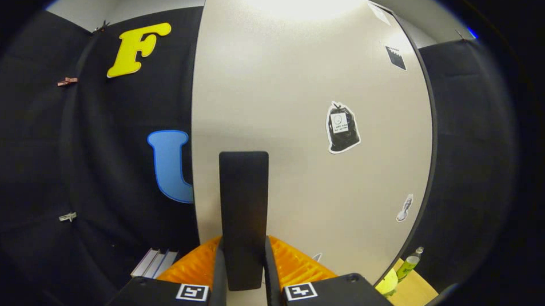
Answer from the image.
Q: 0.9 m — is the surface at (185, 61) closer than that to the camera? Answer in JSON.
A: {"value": true}
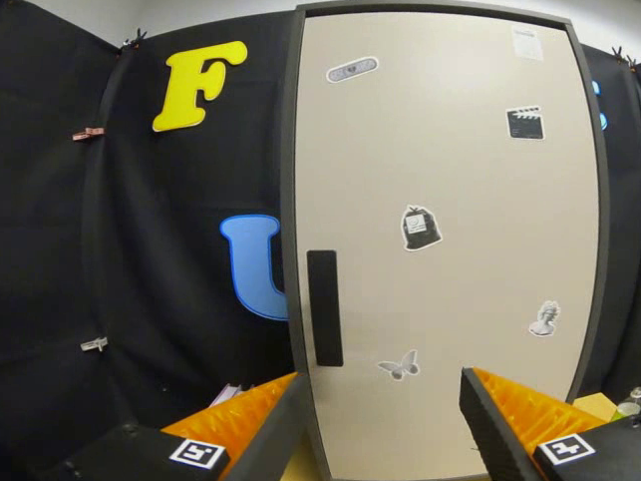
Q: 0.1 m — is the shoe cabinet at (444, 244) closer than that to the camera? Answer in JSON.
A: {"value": false}
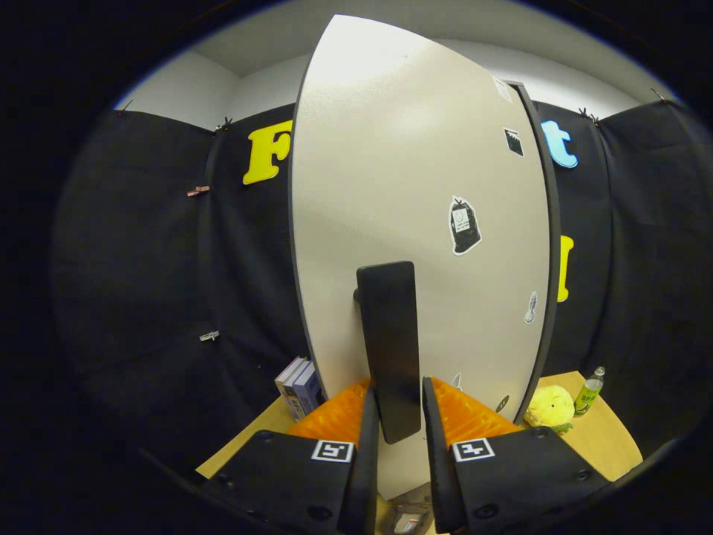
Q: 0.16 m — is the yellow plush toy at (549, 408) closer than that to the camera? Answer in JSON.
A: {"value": false}
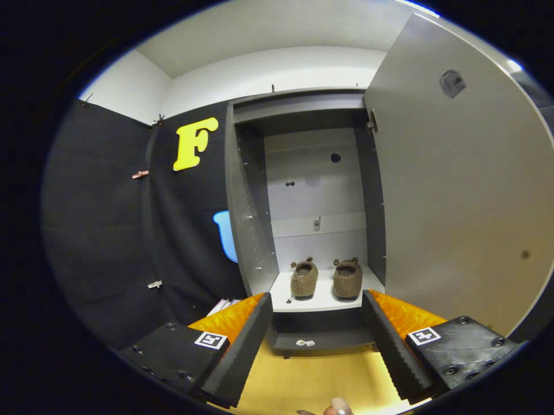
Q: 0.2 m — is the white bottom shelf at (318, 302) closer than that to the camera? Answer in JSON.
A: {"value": false}
